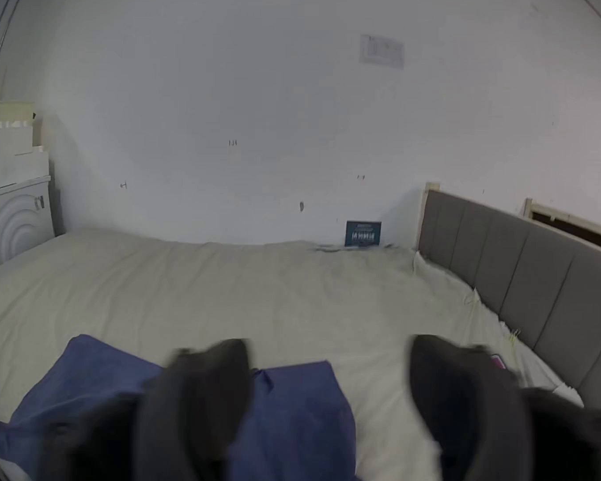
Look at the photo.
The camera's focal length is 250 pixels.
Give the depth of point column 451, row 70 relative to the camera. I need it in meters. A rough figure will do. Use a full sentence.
From where the picture was taken, point column 451, row 70 is about 0.92 m away.
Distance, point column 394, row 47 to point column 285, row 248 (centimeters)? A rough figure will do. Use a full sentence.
The distance from point column 394, row 47 to point column 285, row 248 is 111 cm.
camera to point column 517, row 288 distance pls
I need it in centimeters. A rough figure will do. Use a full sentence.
Measured from the camera, point column 517, row 288 is 47 cm away.
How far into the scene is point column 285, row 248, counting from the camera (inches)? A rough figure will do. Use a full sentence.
The z-distance from the camera to point column 285, row 248 is 44 in.
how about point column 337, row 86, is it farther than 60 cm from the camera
Yes.
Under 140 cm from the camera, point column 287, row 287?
Yes.
